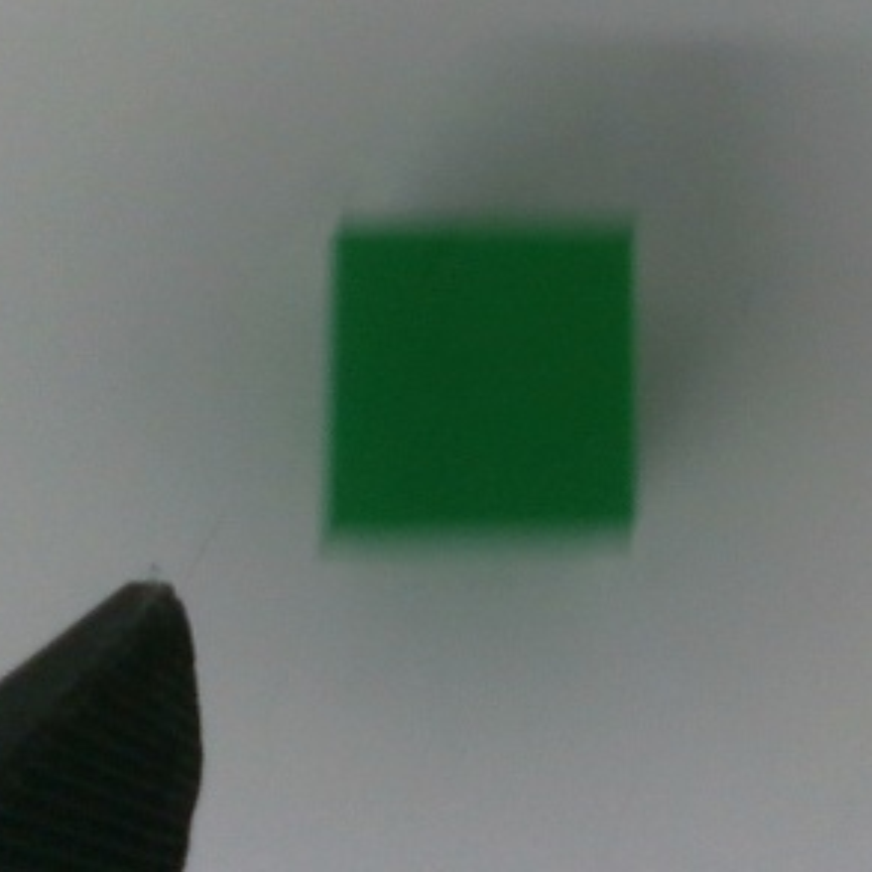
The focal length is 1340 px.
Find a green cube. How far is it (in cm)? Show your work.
Position in the image: (483, 308)
Edges: (480, 227), (480, 537)
Apparent span = 537 − 227 = 310 px
Physical span ≈ 4.9 cm
Depth = focal length × physical span ÷ apparent span = 1340 × 4.9 ÷ 310 = 21.2 cm
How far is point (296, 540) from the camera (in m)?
0.258
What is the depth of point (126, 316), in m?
0.263
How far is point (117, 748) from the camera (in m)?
0.100
